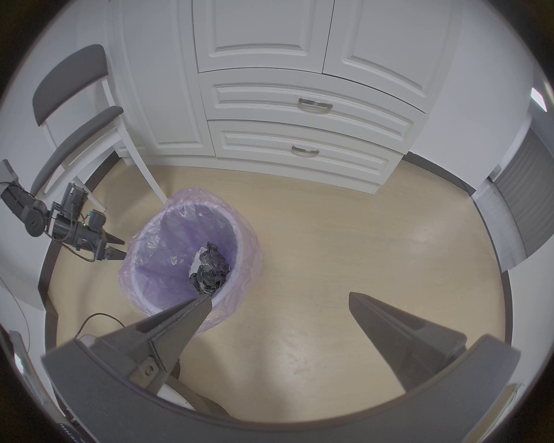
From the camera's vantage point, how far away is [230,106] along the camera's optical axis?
43.8 centimetres

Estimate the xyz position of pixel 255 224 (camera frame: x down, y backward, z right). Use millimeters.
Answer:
(10, -554, -79)

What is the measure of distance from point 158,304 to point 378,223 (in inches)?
30.47

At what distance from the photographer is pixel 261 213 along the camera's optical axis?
581mm

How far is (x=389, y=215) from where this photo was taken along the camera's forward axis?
61.9 cm

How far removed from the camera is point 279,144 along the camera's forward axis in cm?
55.0

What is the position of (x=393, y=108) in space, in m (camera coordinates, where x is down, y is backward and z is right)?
(-0.369, -0.331, 0.379)

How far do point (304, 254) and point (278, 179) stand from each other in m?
0.378

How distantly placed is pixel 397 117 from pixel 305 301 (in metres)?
0.675

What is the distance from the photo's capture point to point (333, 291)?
0.434 metres

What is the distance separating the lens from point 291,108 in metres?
0.423

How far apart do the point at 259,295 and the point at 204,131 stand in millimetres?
659

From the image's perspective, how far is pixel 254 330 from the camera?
364mm

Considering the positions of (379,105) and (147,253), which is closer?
(147,253)

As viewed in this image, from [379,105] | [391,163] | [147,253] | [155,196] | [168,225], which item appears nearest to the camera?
[147,253]

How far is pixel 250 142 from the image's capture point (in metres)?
0.563

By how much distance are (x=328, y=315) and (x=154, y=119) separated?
103.9 centimetres

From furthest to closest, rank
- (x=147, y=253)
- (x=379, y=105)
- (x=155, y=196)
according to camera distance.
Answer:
(x=155, y=196) > (x=379, y=105) > (x=147, y=253)

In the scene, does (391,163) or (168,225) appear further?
(391,163)

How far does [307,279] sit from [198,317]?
0.432 m

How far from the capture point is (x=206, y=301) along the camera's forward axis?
7.7 cm

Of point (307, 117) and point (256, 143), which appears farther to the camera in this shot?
point (256, 143)

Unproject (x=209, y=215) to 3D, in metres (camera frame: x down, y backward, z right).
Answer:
(-0.013, -0.297, -0.141)
